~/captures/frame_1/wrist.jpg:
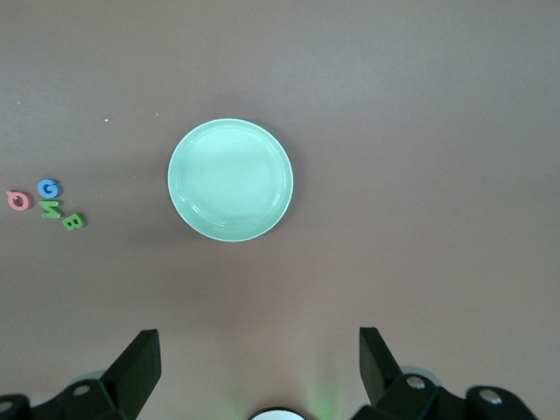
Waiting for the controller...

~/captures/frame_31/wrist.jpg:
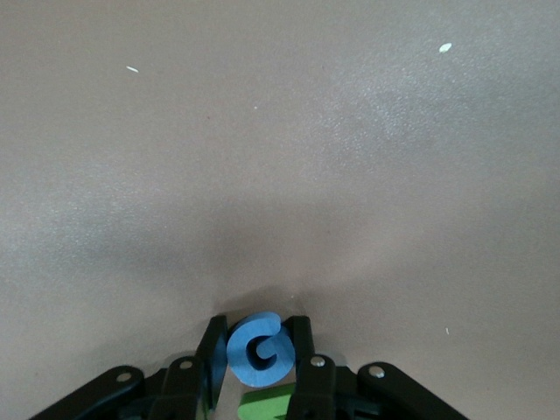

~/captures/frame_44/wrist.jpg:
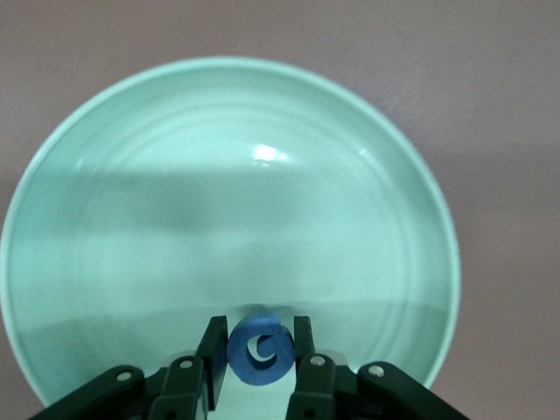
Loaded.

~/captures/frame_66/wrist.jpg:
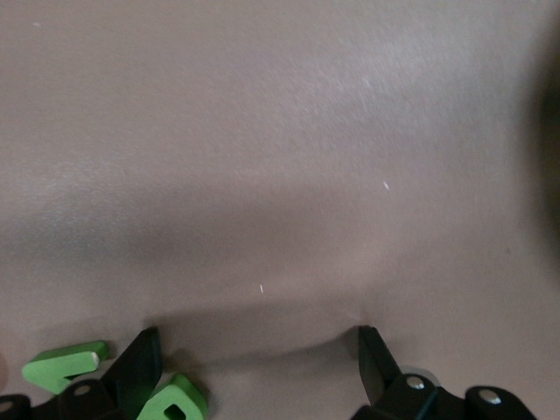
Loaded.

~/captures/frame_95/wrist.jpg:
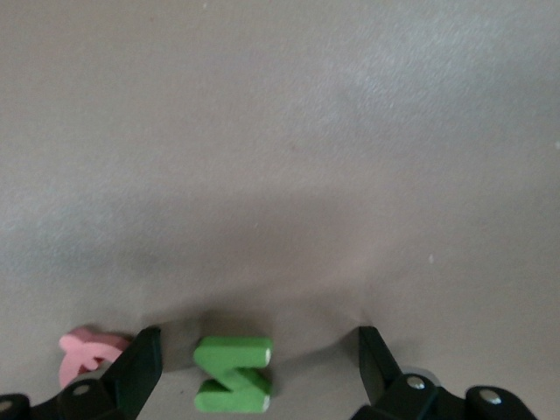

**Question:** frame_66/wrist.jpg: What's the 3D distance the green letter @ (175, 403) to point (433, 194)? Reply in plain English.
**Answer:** Somewhere around 13.7 centimeters.

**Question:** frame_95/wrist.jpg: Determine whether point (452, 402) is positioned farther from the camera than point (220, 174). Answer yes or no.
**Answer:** no

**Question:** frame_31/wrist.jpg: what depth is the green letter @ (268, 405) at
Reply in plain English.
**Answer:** Close to 15.4 centimeters.

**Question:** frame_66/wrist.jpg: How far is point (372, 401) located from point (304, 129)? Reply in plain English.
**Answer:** That's roughly 10.7 centimeters.

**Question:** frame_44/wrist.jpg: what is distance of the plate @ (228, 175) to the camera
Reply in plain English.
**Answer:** Approximately 15.8 centimeters.

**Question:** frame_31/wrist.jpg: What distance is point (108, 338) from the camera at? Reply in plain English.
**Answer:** About 15.9 centimeters.

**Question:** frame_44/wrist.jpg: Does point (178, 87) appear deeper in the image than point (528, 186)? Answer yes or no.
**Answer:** no

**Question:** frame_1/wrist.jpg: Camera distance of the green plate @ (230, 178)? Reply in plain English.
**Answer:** The green plate @ (230, 178) sits about 55.6 centimeters away.

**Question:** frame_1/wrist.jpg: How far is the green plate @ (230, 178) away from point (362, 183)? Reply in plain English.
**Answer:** It comes to 21.8 centimeters.

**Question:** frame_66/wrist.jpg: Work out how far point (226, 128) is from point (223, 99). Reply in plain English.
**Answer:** That's roughly 1.1 centimeters.

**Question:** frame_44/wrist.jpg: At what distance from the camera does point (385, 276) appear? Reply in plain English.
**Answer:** Close to 16.2 centimeters.

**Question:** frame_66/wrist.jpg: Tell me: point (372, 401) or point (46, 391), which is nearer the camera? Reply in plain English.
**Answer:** Point (372, 401), by the look of it.

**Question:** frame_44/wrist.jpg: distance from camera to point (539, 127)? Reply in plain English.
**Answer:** Roughly 15.8 centimeters.

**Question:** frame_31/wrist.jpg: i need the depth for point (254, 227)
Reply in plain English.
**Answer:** 15.2 centimeters.

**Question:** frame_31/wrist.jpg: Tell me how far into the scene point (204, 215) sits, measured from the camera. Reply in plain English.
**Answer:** 15.2 centimeters or so.

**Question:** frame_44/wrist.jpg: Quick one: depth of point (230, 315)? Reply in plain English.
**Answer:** 16.9 centimeters, roughly.

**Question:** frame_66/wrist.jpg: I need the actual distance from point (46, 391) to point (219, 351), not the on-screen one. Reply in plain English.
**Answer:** Close to 7.9 centimeters.

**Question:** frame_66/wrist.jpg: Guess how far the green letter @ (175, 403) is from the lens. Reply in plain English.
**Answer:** Close to 14.0 centimeters.

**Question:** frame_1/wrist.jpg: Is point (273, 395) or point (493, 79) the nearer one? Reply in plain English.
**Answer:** That would be point (493, 79).

